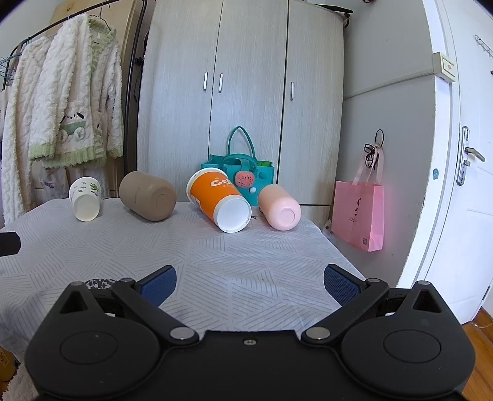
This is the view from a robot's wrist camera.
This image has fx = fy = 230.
To tow the pink bag near (359, 212) toward the nearer side edge of the picture, do you pull it left?
=> no
Where, right or left, would the pink bag near (359, 212) be in a left-right mirrored copy of the picture?
=> left
Scanning the photo from its left edge to its right, does the centre come after or before the tan cup near (147, 195)?
=> after
Would a gripper starting at the left edge of the image have less or more risk of hitting the tan cup near (147, 195) than one at the right edge?
=> more
